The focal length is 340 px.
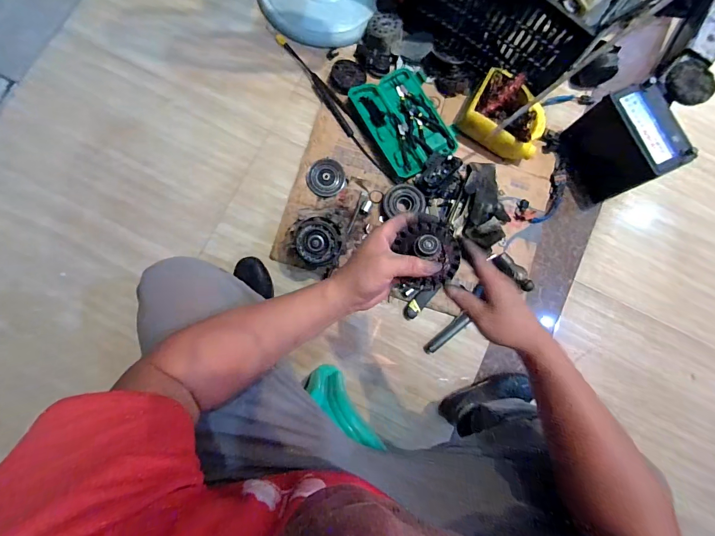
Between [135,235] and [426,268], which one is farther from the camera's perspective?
[135,235]

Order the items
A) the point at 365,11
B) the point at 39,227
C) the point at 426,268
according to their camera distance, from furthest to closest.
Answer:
the point at 365,11 → the point at 39,227 → the point at 426,268

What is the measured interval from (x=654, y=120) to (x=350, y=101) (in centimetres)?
75.0

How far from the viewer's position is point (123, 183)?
3.113ft

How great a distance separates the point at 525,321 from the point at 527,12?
32.66 inches

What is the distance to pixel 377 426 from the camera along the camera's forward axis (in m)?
0.872

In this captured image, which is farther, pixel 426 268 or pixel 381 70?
pixel 381 70

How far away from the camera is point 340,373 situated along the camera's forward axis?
2.867 feet

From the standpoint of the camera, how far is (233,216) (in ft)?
3.102

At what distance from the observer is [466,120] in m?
0.909

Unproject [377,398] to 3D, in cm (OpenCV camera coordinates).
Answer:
(5.1, 34.2, 89.1)

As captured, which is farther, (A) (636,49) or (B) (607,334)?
(A) (636,49)

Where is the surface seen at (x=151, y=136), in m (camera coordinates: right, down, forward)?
(-0.579, -0.372, 0.960)

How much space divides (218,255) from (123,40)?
2.253 feet

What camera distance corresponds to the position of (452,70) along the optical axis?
994 mm

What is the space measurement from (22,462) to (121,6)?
50.17 inches

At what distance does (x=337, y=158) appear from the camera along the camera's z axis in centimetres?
96.8

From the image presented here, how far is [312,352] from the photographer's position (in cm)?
89.1

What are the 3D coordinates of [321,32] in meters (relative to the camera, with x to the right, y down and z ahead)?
(-0.107, -0.697, 1.006)

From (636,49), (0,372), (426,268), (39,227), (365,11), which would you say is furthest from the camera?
(636,49)

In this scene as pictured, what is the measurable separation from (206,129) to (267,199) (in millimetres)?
265

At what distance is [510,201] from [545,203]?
103mm

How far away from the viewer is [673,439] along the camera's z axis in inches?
38.64
